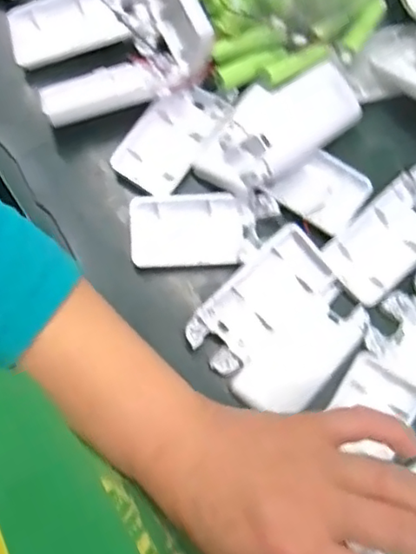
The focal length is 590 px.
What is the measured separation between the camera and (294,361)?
374 millimetres

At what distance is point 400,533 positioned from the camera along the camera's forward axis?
263mm

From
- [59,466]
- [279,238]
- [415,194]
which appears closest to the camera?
[59,466]

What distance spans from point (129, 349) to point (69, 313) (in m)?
0.038

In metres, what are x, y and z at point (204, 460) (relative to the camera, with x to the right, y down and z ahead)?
(-0.003, 0.093, 0.297)

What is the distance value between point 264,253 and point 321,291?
1.77 inches

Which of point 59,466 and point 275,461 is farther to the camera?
point 275,461

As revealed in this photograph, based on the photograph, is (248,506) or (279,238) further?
(279,238)

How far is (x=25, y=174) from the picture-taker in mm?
405

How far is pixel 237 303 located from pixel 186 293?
0.112 feet

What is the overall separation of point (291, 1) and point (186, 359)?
0.241m

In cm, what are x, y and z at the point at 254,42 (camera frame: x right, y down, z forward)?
(2.9, -15.2, 39.1)

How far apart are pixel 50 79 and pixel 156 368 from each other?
0.742 feet

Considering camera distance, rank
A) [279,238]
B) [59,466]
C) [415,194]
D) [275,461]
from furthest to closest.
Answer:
[415,194], [279,238], [275,461], [59,466]

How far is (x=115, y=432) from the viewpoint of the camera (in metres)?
0.303

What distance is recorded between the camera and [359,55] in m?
0.413

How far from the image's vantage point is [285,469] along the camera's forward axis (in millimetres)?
287

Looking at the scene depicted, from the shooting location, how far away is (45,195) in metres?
0.408

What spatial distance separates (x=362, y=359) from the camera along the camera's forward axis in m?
0.370

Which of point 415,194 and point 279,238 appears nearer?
point 279,238

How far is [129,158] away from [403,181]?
18.0cm

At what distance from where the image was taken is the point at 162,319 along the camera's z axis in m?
0.388

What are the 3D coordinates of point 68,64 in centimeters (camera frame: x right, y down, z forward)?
(-9.9, -14.9, 40.9)
